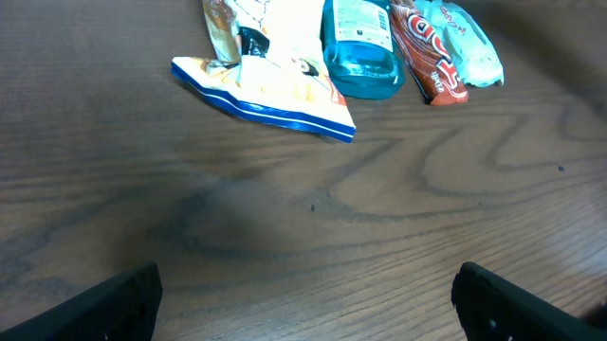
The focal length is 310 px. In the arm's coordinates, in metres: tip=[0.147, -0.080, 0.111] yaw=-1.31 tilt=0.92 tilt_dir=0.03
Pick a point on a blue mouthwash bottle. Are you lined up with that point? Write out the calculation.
Blue mouthwash bottle: pixel (361, 60)
Spot straight below the gripper: (249, 297)
Error right in the image ≈ 0.077 m
Error up in the image ≈ 0.194 m
Image right, in the arm's axes = (cos(yaw), sin(yaw)) = (cos(-1.31), sin(-1.31)) = (0.258, -0.966)
Image up, in the arm's axes = (-sin(yaw), cos(yaw)) = (0.966, 0.258)
Move = error right · image right + error up · image up = 0.077 · (0.258, -0.966) + 0.194 · (0.966, 0.258) = (0.207, -0.024) m
Goal = tip + move = (0.147, -0.080) + (0.207, -0.024) = (0.354, -0.104) m
Length of the move = √(0.207² + (-0.024)²) = 0.208 m
Lined up (within 0.02 m)? 0.208 ≥ 0.02, so no
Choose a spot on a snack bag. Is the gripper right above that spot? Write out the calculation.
Snack bag: pixel (266, 83)
Spot straight below the gripper: (249, 297)
Error right in the image ≈ -0.008 m (measured in the arm's xy plane; from this camera angle, the point appears right of the landing spot)
Error up in the image ≈ 0.126 m
Image right, in the arm's axes = (cos(yaw), sin(yaw)) = (cos(-1.31), sin(-1.31)) = (0.258, -0.966)
Image up, in the arm's axes = (-sin(yaw), cos(yaw)) = (0.966, 0.258)
Move = error right · image right + error up · image up = -0.008 · (0.258, -0.966) + 0.126 · (0.966, 0.258) = (0.120, 0.040) m
Goal = tip + move = (0.147, -0.080) + (0.120, 0.040) = (0.267, -0.040) m
Length of the move = √(0.120² + 0.040²) = 0.126 m
Lined up (within 0.02 m)? 0.126 ≥ 0.02, so no
